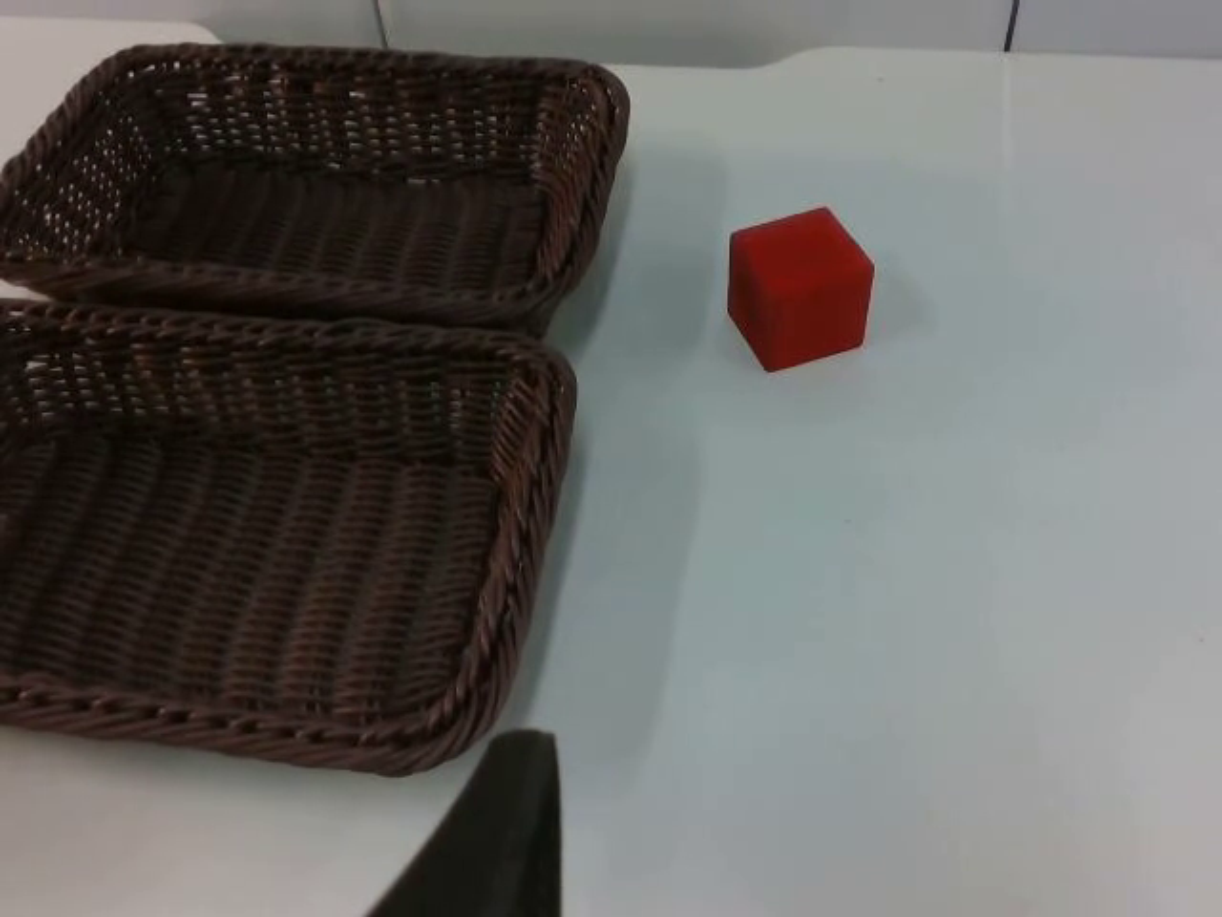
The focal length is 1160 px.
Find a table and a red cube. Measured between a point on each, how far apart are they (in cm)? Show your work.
Table: at (915, 610), depth ≈ 45.1 cm
Red cube: at (800, 285), depth ≈ 51.0 cm
Difference across the image ≈ 14.0 cm
Depth difference = 51.0 - 45.1 = 5.9 cm
Distance = √(difference across the image² + depth difference²) = √(14.0² + 5.9²) = 15.2 cm
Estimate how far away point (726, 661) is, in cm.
44.1
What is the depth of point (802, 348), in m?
0.535
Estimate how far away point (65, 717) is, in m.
0.380
